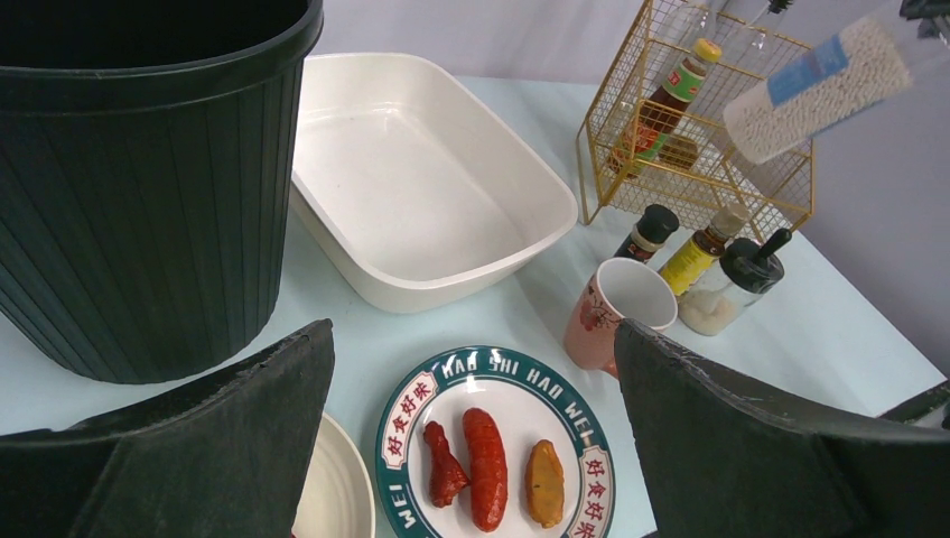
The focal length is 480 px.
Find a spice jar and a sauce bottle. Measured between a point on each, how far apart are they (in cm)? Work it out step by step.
Spice jar: pixel (734, 285), depth ≈ 51.8 cm
Sauce bottle: pixel (644, 135), depth ≈ 63.5 cm
Difference in the image plane ≈ 20.3 cm
Depth difference = 63.5 - 51.8 = 11.7 cm
Distance = √(difference in the image plane² + depth difference²) = √(20.3² + 11.7²) = 23.4 cm
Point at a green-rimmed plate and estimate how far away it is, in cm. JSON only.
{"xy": [490, 378], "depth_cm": 44.3}
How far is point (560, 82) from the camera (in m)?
0.92
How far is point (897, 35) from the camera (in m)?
0.32
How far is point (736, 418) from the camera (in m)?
0.08
